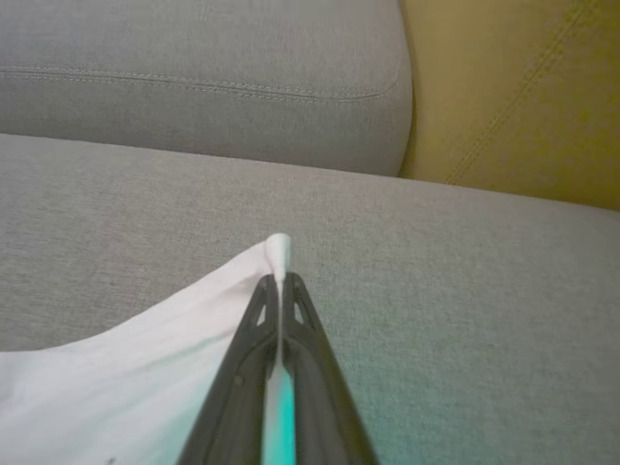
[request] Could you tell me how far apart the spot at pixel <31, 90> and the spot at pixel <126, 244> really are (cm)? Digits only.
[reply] 27.0
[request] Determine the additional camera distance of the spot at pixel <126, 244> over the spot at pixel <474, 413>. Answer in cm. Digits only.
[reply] 2.3
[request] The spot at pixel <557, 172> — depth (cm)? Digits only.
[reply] 29.9
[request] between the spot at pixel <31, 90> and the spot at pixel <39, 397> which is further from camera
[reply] spot at pixel <31, 90>
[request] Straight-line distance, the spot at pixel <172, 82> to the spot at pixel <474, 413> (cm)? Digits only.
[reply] 33.6
